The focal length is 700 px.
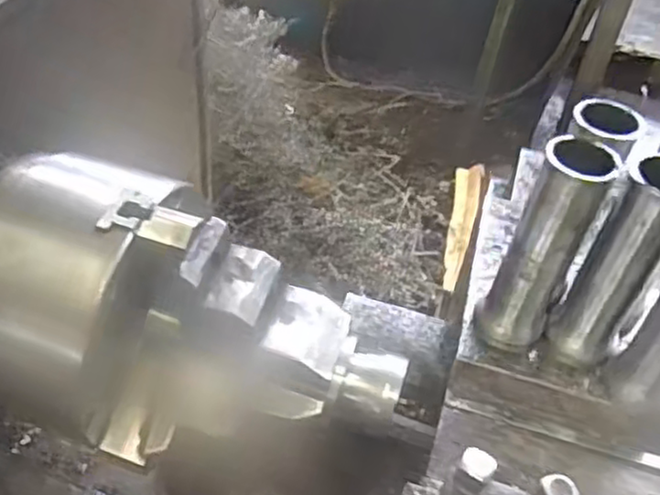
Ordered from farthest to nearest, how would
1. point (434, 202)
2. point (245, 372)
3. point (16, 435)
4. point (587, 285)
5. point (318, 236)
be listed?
point (434, 202), point (318, 236), point (16, 435), point (587, 285), point (245, 372)

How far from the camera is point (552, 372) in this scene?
2.045 feet

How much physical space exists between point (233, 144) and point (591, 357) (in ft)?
3.377

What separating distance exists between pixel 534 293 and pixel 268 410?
0.246m

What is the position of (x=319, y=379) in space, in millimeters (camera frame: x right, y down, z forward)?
(-8, 87, 471)

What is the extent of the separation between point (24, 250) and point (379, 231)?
1311mm

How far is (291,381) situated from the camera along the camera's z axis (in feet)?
1.536

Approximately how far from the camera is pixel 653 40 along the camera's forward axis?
2.648 metres

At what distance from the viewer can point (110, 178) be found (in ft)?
1.599

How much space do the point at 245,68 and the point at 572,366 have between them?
1156 mm

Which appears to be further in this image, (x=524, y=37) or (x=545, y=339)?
(x=524, y=37)

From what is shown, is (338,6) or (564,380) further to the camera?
(338,6)

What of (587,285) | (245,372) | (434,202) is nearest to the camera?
(245,372)

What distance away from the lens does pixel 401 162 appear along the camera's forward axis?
6.641ft

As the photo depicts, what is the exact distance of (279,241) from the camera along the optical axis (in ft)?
5.458

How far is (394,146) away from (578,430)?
1540 mm

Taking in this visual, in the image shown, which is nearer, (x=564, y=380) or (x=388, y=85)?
(x=564, y=380)

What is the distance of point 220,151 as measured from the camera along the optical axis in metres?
1.541

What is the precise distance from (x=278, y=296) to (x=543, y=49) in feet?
6.151

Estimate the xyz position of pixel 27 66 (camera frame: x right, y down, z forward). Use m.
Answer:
(-0.264, -0.158, 0.584)

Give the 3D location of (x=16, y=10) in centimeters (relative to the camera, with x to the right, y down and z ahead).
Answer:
(-25.5, -19.3, 54.2)

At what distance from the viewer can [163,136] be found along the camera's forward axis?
2.896ft

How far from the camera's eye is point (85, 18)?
0.651 metres
